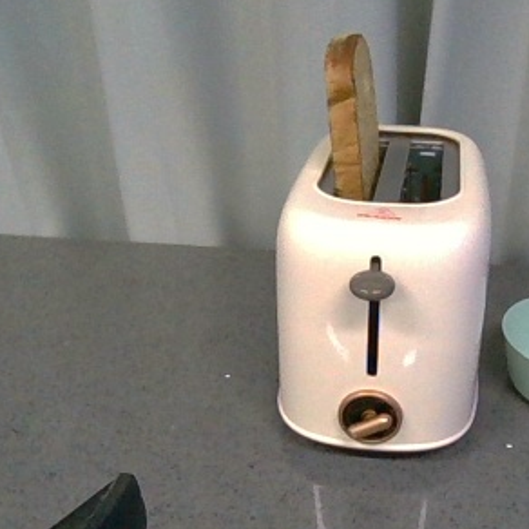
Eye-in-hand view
Facing the lens head-on, would the cream toaster be off to your right or left?
Left.

After turning this image 90 degrees to the left, is the cream toaster in the bottom or top half?
Top.

